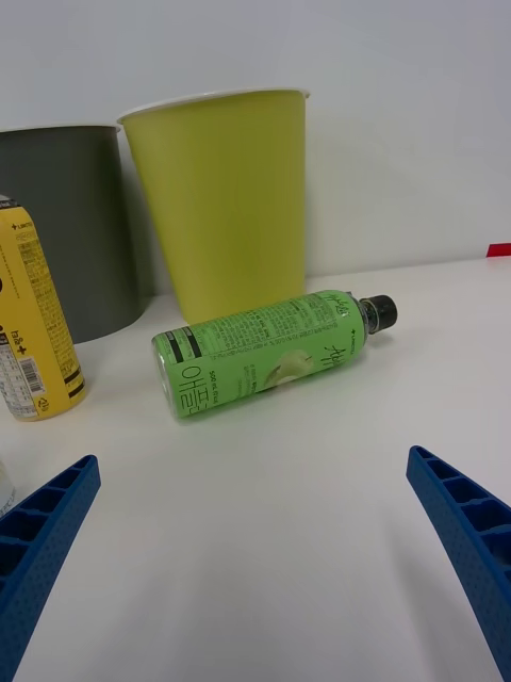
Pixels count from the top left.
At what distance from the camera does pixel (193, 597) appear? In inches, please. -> 7.2 in.
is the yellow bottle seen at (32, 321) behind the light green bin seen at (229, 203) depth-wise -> No.
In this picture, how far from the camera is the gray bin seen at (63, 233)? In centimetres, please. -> 44.0 cm.
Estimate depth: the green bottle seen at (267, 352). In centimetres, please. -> 30.4 cm.
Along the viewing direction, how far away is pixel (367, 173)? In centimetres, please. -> 56.1 cm.
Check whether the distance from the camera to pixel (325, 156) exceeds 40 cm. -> Yes.
